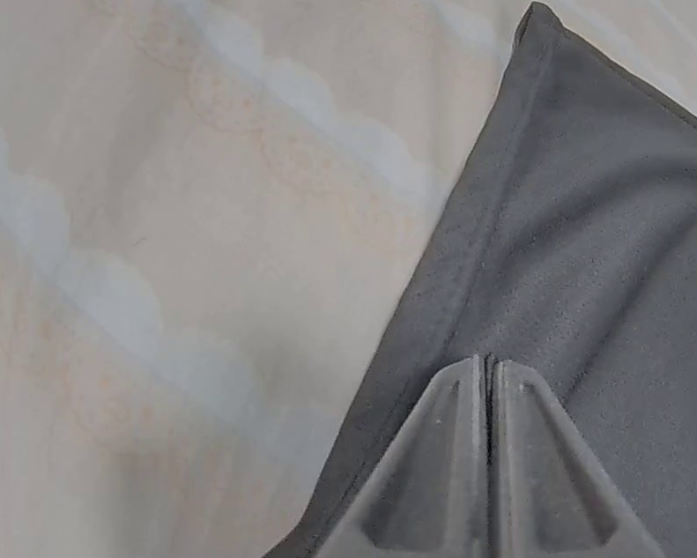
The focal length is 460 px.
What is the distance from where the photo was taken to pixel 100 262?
111 mm

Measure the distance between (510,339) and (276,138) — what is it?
0.09 m

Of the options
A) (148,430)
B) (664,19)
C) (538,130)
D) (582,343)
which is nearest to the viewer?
(148,430)

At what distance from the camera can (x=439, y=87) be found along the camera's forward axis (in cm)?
14.9

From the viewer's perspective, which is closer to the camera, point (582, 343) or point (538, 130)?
point (582, 343)

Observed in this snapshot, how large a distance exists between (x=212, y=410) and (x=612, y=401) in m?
0.11

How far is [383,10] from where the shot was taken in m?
0.15

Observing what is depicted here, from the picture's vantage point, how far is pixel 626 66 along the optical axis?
184 mm

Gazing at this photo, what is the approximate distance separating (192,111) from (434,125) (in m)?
0.08

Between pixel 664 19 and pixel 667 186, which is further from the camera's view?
pixel 664 19

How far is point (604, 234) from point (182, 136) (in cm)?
13.8

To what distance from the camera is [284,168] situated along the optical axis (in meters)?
0.13

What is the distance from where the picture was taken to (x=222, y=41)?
0.13 m

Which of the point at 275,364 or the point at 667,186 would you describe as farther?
the point at 667,186

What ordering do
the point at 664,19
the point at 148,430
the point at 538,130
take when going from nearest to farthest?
the point at 148,430
the point at 538,130
the point at 664,19

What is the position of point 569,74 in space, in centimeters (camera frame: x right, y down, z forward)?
(9.1, -8.4, 16.3)

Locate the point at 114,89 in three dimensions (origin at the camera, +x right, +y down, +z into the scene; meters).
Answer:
(-0.068, -0.048, 0.120)

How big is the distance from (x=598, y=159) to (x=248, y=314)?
133 mm

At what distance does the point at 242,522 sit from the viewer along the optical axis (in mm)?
106

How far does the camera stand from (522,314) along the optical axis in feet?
0.42

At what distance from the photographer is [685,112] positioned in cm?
17.6

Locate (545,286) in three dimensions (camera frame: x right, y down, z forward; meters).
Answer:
(0.059, 0.004, 0.132)

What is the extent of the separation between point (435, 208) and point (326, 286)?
0.135 feet
